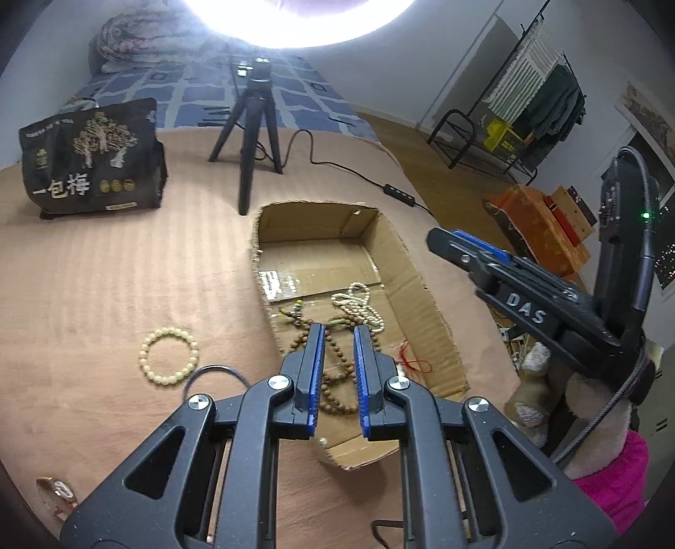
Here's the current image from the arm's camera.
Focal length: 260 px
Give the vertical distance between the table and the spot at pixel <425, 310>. It's 0.05 metres up.
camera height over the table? The camera is at 0.25 metres.
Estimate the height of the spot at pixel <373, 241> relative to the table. It's 0.03 metres up.
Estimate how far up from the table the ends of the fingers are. The drop is 0.14 metres.
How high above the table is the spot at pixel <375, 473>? Its height is 0.00 metres.
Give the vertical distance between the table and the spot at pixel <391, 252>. Its height is 0.05 metres.
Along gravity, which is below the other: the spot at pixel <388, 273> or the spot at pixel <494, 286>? It's the spot at pixel <388, 273>.
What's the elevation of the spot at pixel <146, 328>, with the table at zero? Its height is 0.00 metres.
